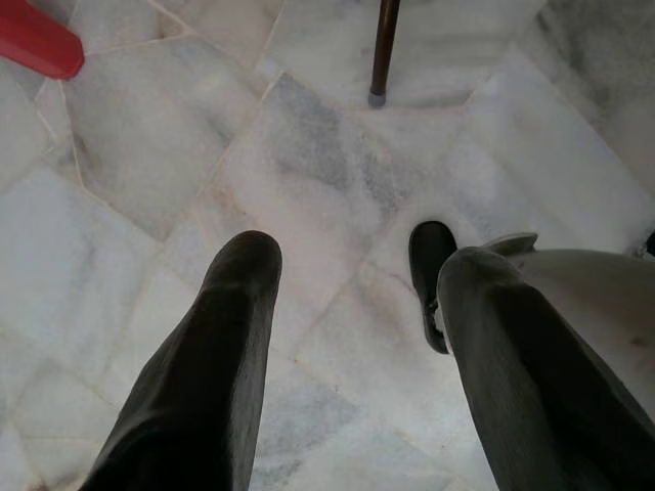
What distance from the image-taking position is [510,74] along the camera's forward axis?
1.962 ft

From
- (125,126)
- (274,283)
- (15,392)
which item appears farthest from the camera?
(15,392)

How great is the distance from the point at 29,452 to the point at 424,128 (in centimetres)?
88.1

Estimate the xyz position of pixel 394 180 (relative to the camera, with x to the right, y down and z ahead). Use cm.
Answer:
(9.7, -9.6, 62.4)

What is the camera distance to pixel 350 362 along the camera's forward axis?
65.3cm

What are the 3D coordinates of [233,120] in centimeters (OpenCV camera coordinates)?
(-14.7, -19.2, 64.3)

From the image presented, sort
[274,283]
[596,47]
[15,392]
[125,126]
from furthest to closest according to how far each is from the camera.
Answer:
[15,392] > [125,126] > [596,47] > [274,283]

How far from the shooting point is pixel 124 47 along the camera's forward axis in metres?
0.655

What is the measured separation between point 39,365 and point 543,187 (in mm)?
880

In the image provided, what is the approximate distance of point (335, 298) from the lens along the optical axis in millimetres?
648

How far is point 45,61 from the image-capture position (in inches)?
24.27

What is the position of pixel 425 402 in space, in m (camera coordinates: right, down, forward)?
(0.148, 0.244, 0.643)

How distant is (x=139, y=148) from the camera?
2.184ft

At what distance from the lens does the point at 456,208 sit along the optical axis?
0.617 meters

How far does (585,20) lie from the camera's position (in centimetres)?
58.4

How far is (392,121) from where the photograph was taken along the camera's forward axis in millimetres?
617

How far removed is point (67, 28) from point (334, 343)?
25.86 inches

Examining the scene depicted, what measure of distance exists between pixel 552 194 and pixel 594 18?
0.251 metres

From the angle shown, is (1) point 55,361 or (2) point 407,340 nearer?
(2) point 407,340

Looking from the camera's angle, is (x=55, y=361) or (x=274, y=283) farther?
(x=55, y=361)

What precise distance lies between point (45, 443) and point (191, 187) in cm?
53.7

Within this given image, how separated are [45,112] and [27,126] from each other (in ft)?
0.136

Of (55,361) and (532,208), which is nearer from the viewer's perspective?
(532,208)
